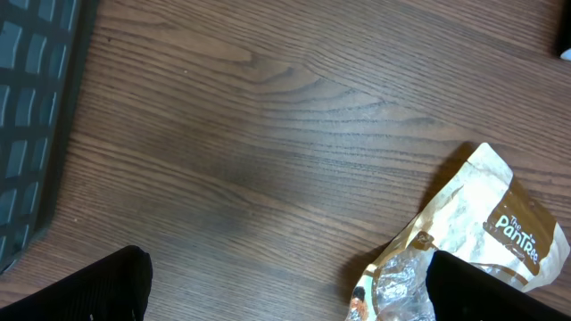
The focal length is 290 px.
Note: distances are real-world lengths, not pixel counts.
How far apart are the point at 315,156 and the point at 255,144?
2.31 inches

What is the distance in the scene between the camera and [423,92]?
0.912ft

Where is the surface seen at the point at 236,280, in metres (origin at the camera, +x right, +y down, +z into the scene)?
(-0.050, 0.121, 0.293)

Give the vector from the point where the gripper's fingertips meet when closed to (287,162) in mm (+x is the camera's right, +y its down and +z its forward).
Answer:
(2, -32, 186)

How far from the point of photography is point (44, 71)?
199 millimetres

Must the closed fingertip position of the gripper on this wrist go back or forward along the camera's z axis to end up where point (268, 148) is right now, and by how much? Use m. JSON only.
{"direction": "forward", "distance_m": 0.183}

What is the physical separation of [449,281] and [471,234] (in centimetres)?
21.6

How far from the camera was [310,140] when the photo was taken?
27.9cm

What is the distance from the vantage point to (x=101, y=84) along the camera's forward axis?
0.265 meters

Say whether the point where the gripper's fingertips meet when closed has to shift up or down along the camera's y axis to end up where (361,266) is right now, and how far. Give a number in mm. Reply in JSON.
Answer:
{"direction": "down", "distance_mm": 74}

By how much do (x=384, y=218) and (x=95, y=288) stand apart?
0.869ft

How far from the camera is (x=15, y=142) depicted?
190 mm

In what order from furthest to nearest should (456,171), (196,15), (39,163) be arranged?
(456,171)
(196,15)
(39,163)

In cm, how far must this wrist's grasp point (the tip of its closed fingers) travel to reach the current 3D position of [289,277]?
21.7

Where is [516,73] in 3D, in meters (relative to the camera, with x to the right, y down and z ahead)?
(0.224, -0.085, 0.279)

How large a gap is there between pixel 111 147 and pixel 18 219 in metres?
0.088

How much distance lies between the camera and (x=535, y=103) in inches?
11.16

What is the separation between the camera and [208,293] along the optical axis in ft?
0.964

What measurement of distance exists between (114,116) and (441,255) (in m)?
0.285

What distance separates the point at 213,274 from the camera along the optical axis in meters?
0.291

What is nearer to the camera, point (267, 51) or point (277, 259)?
point (267, 51)

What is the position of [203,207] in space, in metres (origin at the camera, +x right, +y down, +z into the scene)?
(-0.081, 0.045, 0.283)

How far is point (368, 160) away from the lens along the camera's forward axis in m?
0.284

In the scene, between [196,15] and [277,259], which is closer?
[196,15]

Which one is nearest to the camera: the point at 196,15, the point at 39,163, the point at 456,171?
the point at 39,163

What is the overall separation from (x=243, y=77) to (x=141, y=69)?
94 mm
